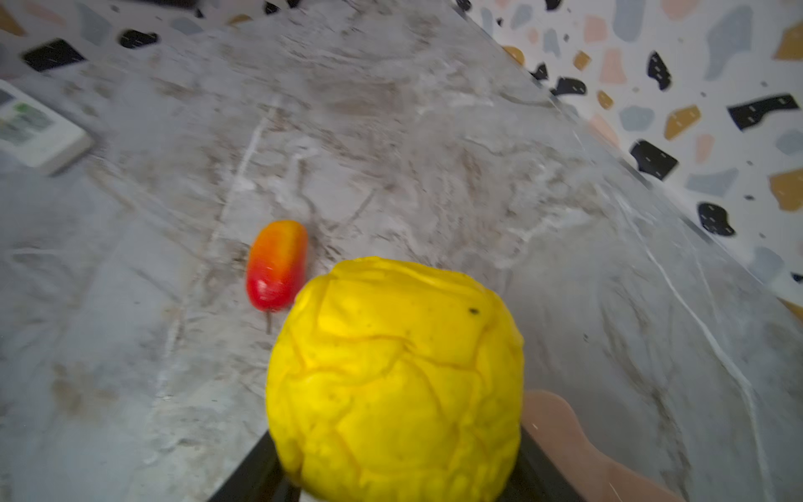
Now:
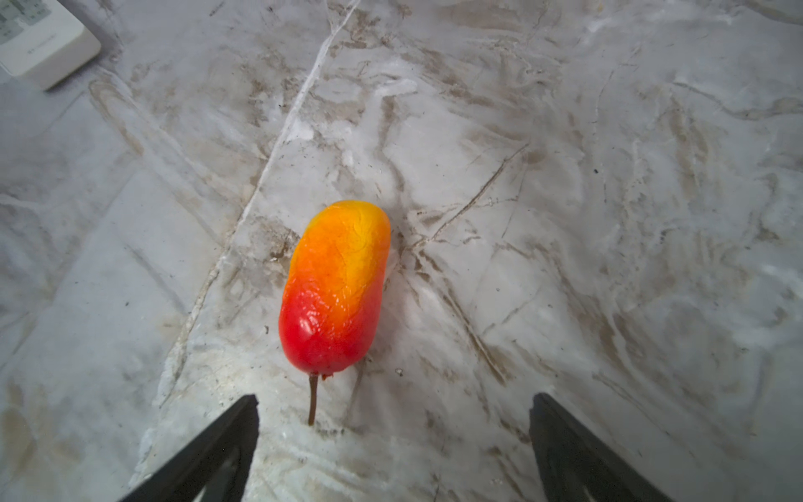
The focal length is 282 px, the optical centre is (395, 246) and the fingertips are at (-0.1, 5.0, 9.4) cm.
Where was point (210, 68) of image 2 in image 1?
[177, 150]
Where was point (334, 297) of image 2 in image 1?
[276, 265]
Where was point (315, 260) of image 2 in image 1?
[263, 249]
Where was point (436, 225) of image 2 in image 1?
[336, 229]
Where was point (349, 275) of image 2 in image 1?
[282, 253]
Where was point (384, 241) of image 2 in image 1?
[303, 237]
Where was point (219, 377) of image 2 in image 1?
[207, 334]
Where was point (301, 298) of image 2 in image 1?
[258, 269]
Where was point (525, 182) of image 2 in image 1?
[385, 200]
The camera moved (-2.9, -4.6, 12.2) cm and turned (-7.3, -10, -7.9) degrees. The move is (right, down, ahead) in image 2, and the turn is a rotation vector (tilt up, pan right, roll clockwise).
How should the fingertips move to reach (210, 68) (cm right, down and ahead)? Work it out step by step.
Same point in image 1: (177, 150)
Lens distortion: small
Without the rotation = (177, 150) rotated by (7.3, 10, 7.9) degrees = (254, 96)
Parallax in x = 254 - 210 = 44 px
Pixels from centre = 254 - 395 = -141 px
Depth = (focal length · move right - pixels from centre · move ahead) / parallax = (282 · (-2.9) - (-141) · 12.2) / 44 = (-817.8 - (-1720.2)) / 44 = 902.4 / 44 = 20.5 cm
Right of the camera ≈ -13.5 cm
Down from the camera ≈ -12.1 cm
Offset = (right, down, depth) - fingertips = (-13.5, -12.1, 20.5) - (-0.1, 5.0, 9.4) = (-13.4, -17.1, 11.1) cm
Between the fingers? no
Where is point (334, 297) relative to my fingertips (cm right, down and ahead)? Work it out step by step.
Same point in image 1: (276, 265)
Lens distortion: small
Without the rotation = (276, 265) rotated by (7.3, 10, 7.9) degrees = (331, 217)
Parallax in y = 217 - 297 = -80 px
Pixels from centre = 217 - 246 = -29 px
Depth = (focal length · move down - pixels from centre · move ahead) / parallax = (282 · (-4.6) - (-29) · 12.2) / (-80) = (-1297.2 - (-353.8)) / (-80) = -943.4 / (-80) = 11.8 cm
Right of the camera = (x - centre x) · depth / focal length = (334 - 395) · 11.8 / 282 = -2.6 cm
Down from the camera = (y - centre y) · depth / focal length = (297 - 246) · 11.8 / 282 = 2.1 cm
Offset = (right, down, depth) - fingertips = (-2.6, 2.1, 11.8) - (-0.1, 5.0, 9.4) = (-2.5, -2.9, 2.4) cm
Between the fingers? no
